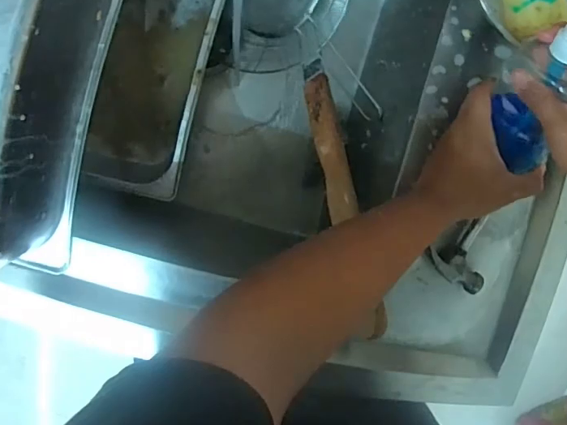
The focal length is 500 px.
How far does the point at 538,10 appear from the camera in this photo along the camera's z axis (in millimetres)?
434

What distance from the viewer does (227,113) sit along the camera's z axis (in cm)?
76.5

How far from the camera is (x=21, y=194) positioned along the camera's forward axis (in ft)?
1.17

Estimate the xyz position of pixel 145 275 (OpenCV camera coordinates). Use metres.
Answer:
(-0.142, 0.064, 0.489)

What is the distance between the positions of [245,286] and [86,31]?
10.31 inches

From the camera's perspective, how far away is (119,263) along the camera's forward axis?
48.1 cm

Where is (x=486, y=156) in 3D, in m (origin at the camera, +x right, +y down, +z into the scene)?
(0.188, -0.052, 0.433)

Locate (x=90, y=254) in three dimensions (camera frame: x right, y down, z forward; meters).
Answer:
(-0.197, 0.043, 0.474)

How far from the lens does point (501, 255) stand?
0.53m

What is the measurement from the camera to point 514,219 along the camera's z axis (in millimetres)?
518

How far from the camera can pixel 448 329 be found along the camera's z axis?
53.9 centimetres

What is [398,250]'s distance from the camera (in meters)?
0.39

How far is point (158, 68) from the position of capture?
2.313 feet
